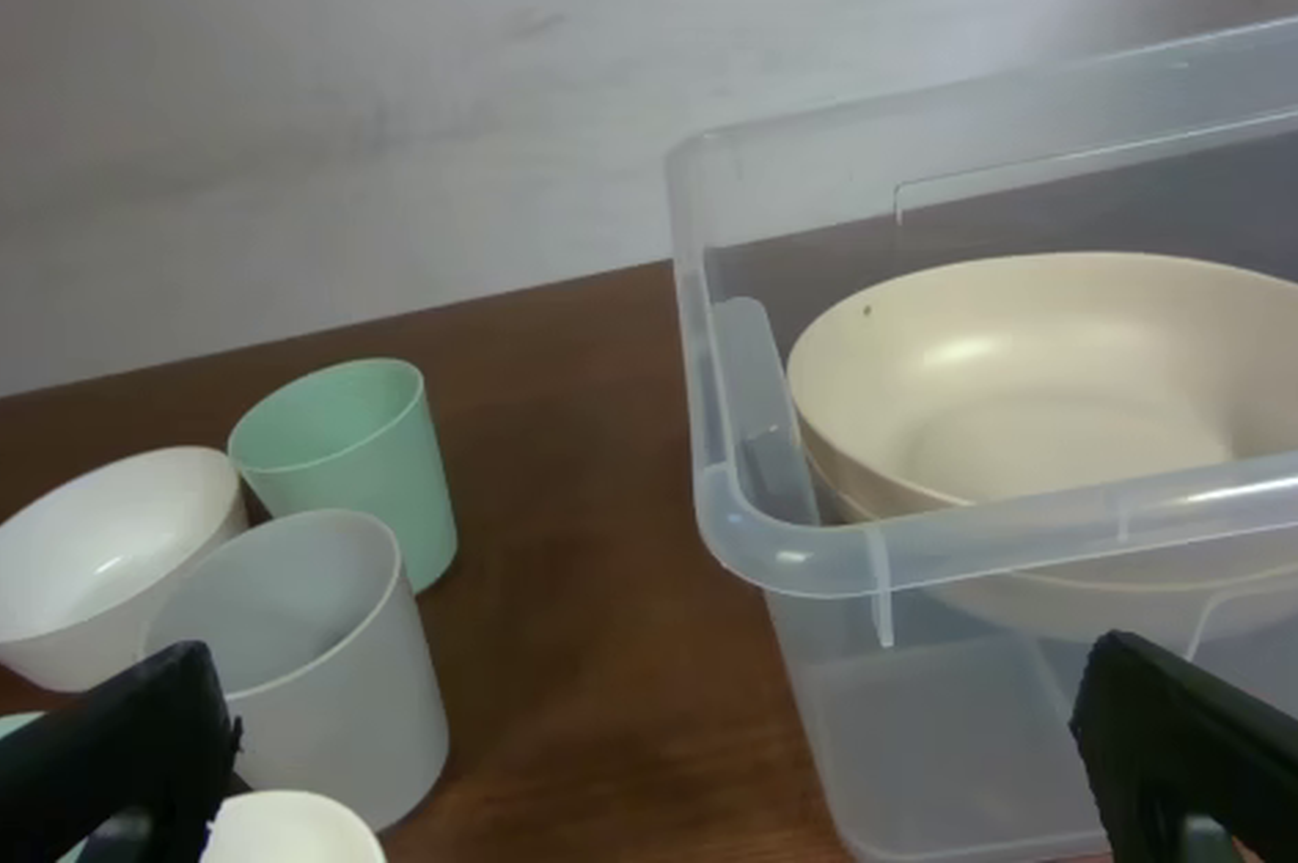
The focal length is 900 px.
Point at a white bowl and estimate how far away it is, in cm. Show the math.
Location: (59, 586)
Edge pixels: (4, 663), (184, 447)
Span in the image = sqrt((184 - 4)^2 + (663 - 447)^2) = 281 px
Real span ≈ 11.5 cm
Distance = focal length * real span / span in the image = 900 * 11.5 / 281 = 36.8 cm
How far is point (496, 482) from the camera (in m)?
0.431
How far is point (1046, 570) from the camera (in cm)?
16.7
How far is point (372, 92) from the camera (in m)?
0.558
